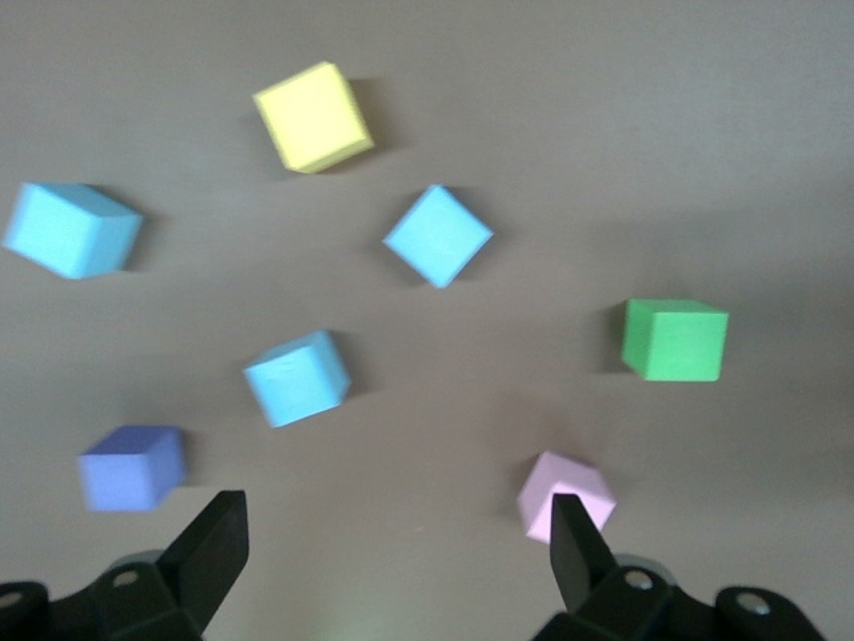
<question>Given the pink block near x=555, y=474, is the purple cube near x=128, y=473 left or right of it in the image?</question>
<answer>left</answer>
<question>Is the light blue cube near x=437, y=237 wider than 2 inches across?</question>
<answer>yes</answer>
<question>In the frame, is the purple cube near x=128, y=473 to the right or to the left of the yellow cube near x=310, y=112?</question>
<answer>left</answer>
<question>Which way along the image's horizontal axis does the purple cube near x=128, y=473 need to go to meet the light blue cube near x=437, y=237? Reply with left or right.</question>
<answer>right</answer>
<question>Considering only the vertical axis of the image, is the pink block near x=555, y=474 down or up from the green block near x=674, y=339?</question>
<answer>down</answer>
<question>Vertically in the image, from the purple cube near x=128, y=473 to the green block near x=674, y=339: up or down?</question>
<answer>up</answer>
